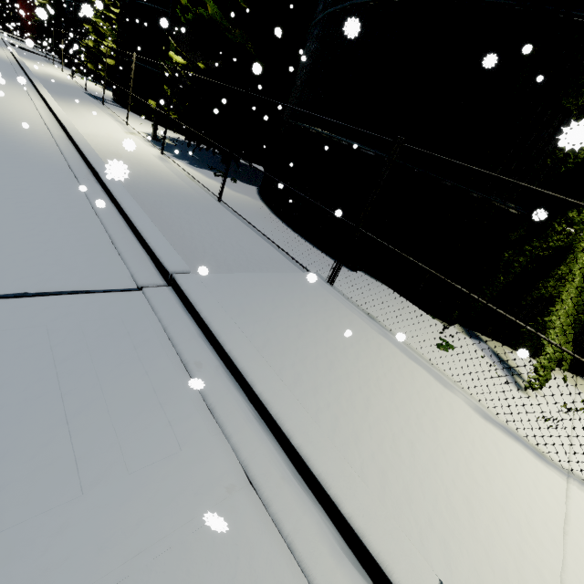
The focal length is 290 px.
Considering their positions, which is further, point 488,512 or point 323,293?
point 323,293

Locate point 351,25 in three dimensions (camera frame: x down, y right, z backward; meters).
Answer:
(-2.80, 0.63, -3.07)

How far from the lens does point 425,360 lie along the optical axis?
493 centimetres

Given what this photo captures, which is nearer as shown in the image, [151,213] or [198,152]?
[151,213]

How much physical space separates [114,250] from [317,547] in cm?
482

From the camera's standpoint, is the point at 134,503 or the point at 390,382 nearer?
the point at 134,503

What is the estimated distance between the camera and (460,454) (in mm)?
3328

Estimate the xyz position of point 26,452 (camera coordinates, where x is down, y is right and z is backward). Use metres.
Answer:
(1.16, -1.91, -2.11)

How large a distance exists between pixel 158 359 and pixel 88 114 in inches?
661

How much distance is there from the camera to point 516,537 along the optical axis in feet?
8.80

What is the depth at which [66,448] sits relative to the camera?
7.25 feet

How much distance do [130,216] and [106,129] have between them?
1139cm

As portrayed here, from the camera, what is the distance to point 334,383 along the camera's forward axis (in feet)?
11.8

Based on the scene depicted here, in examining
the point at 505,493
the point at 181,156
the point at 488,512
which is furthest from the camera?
the point at 181,156

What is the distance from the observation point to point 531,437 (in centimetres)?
416

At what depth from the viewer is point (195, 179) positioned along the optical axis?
10164 millimetres

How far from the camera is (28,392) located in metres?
2.45

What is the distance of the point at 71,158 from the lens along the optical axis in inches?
301

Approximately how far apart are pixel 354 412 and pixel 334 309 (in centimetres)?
229

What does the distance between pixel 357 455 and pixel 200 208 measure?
7.17 metres

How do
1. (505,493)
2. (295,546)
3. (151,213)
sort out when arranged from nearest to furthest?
1. (295,546)
2. (505,493)
3. (151,213)

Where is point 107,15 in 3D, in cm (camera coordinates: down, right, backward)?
(-2645, -1765, -2789)

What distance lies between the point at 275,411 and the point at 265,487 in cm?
63
